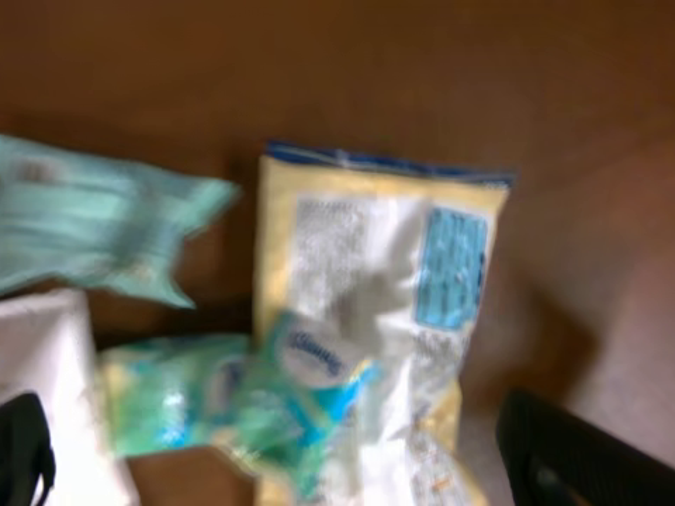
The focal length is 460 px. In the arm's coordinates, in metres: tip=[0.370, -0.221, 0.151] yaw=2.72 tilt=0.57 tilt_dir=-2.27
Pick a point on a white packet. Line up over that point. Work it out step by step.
White packet: pixel (28, 331)
Going straight down, the gripper lands at: (224, 342)
Offset right in the image ≈ -0.092 m
Offset up in the image ≈ 0.007 m
Image right, in the arm's axes = (cos(yaw), sin(yaw)) = (cos(2.72), sin(2.72)) = (-0.912, 0.409)
Image up, in the arm's axes = (-sin(yaw), cos(yaw)) = (-0.409, -0.912)
Move = offset right × image right + offset up × image up = -0.092 × (-0.912, 0.409) + 0.007 × (-0.409, -0.912) = (0.081, -0.044) m
Goal = tip + move = (0.370, -0.221) + (0.081, -0.044) = (0.451, -0.265) m
Length of the move = √(0.081² + (-0.044)²) = 0.092 m
Lined up before moving (within 0.02 m)? 0.092 ≥ 0.02, so no
